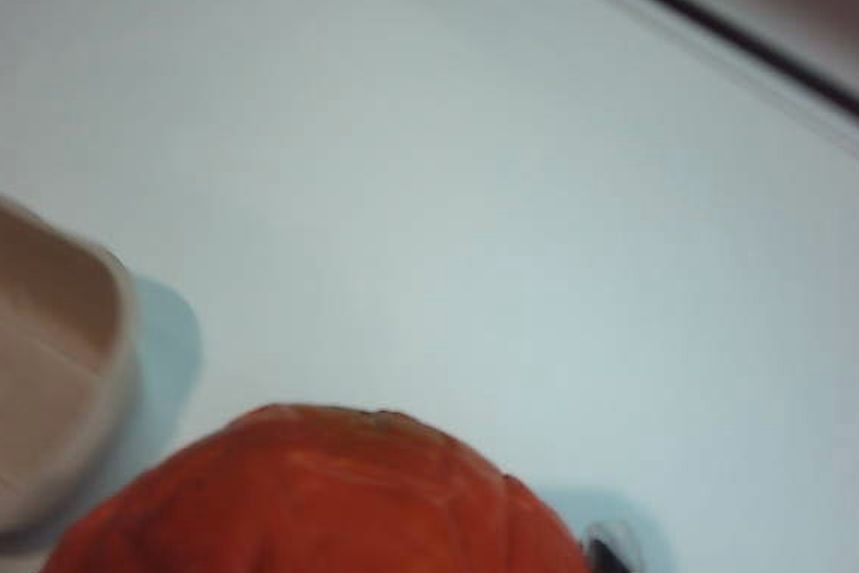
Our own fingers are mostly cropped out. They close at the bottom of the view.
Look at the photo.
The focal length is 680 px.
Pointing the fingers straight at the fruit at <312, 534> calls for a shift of 0.000 m left and 0.025 m up.
